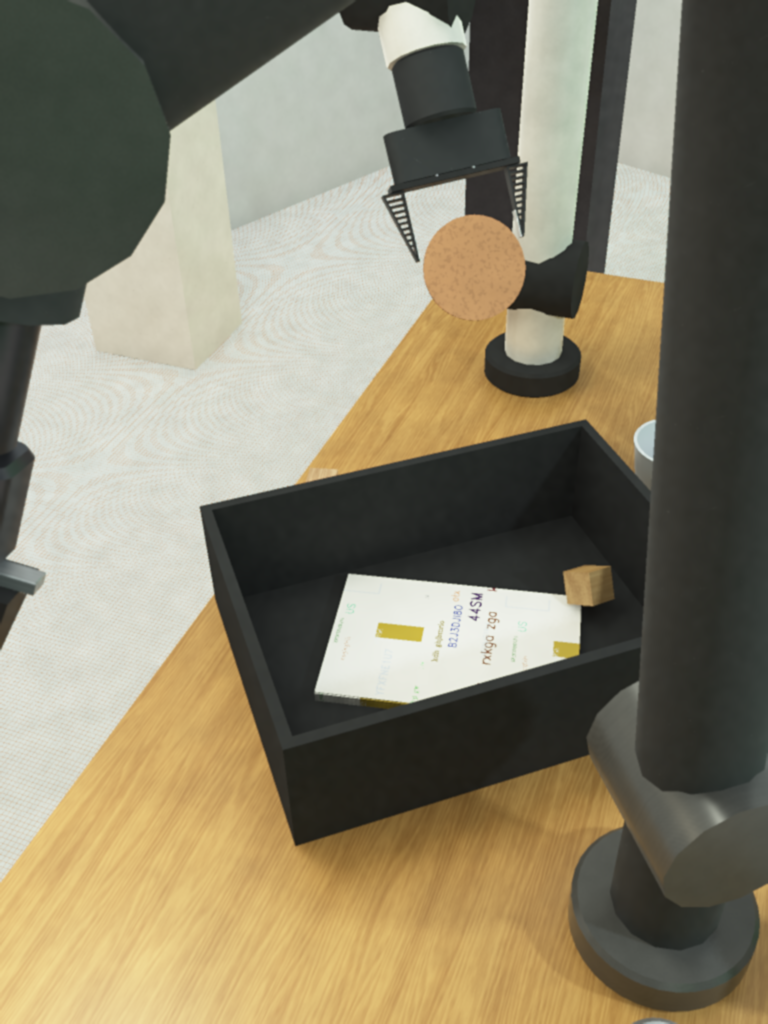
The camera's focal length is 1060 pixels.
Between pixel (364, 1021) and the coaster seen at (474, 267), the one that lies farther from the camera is the coaster seen at (474, 267).
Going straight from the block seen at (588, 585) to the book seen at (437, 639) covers 5.9 inches.
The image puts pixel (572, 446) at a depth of 42.6 inches.
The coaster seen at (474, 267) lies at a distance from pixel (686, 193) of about 22.3 inches.
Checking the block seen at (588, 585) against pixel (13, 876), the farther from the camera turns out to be the block seen at (588, 585).
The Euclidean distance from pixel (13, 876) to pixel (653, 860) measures 19.4 inches.
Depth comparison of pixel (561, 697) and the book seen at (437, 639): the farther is the book seen at (437, 639).
